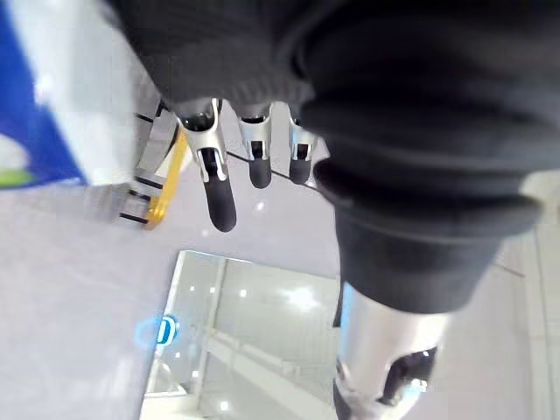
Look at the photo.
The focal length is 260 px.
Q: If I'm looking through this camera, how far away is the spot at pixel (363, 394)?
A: 116 mm
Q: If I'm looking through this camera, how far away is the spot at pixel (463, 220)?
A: 63 mm
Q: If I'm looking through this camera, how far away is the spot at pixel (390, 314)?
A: 95 mm
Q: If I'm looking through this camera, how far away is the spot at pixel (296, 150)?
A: 180 mm
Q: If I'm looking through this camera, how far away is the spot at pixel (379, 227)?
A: 69 mm
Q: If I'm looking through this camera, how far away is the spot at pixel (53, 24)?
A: 87 mm
